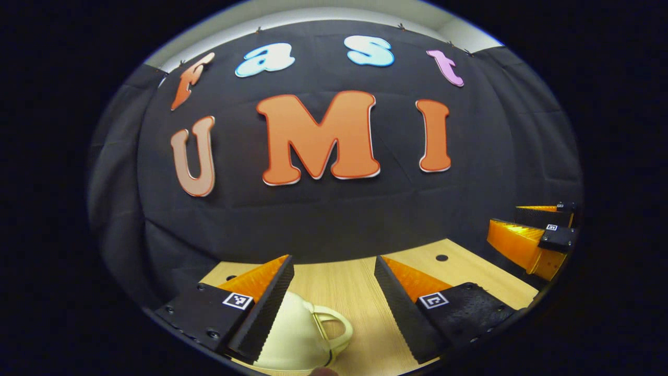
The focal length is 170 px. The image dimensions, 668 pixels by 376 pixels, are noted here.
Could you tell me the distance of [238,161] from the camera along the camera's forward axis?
45.0 cm

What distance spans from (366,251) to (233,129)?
66.1 cm

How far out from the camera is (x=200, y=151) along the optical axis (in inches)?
16.64

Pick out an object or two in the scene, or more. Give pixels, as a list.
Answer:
- cream-white suitcase (298, 334)
- wooden worktop (338, 287)

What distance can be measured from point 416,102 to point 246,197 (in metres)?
0.670

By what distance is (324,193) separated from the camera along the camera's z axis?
50.0cm

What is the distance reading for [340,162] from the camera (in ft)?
1.533

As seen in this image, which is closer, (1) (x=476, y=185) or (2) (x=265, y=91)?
(2) (x=265, y=91)

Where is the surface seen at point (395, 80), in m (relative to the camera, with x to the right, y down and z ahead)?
(0.210, -0.427, 0.417)

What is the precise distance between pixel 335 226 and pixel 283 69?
0.617 m

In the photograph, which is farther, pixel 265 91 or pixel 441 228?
pixel 441 228

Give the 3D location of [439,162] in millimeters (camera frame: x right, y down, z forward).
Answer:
(379, -118, 504)

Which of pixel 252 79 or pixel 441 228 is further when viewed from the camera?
pixel 441 228

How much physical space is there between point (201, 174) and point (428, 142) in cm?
79.5

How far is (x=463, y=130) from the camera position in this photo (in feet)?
1.579

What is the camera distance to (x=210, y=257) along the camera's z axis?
54.7cm

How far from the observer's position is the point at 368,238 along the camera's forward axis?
564 millimetres

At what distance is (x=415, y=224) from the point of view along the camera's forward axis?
56.7cm
